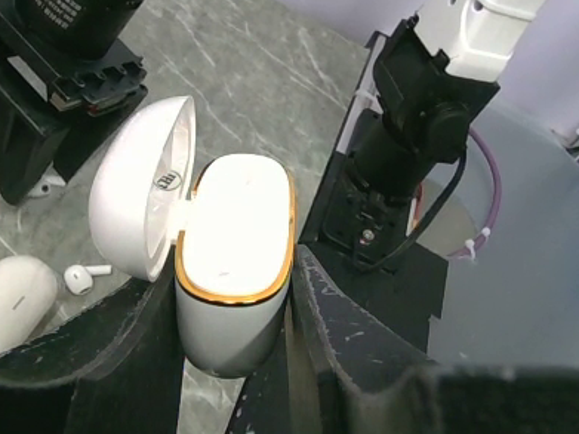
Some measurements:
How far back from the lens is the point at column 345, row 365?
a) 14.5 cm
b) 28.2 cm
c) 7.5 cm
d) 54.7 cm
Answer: c) 7.5 cm
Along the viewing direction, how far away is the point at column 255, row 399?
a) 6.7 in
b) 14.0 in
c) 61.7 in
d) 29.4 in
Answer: b) 14.0 in
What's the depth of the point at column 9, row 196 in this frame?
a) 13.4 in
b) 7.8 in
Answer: a) 13.4 in
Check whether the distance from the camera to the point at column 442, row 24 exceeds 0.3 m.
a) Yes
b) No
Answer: a) Yes
